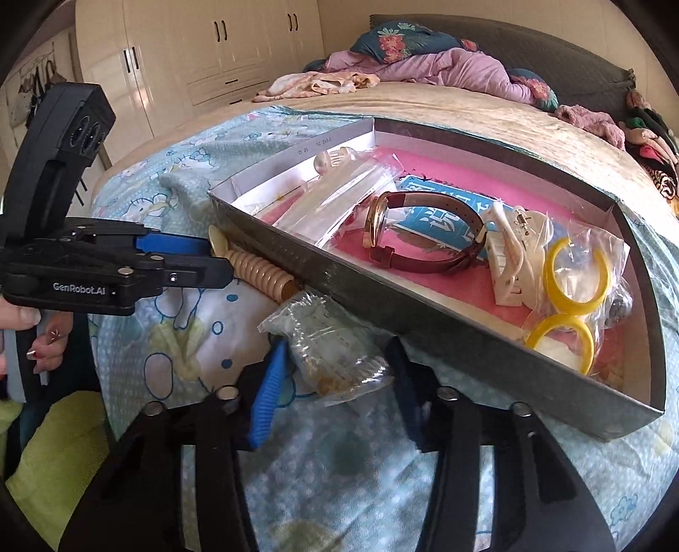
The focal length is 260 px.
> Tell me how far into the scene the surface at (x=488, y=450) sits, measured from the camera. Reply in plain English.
The surface at (x=488, y=450) has a depth from the camera of 7.9 centimetres.
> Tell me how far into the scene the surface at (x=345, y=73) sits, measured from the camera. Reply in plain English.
The surface at (x=345, y=73) has a depth from the camera of 88.2 centimetres.
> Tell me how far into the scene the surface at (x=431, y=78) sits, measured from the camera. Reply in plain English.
The surface at (x=431, y=78) has a depth from the camera of 101.7 centimetres.
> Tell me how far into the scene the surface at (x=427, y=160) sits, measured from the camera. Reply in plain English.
The surface at (x=427, y=160) has a depth from the camera of 25.0 centimetres.
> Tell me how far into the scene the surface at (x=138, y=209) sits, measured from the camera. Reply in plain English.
The surface at (x=138, y=209) has a depth from the camera of 26.4 centimetres.
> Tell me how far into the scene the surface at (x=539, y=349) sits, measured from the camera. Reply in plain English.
The surface at (x=539, y=349) has a depth from the camera of 9.9 centimetres.
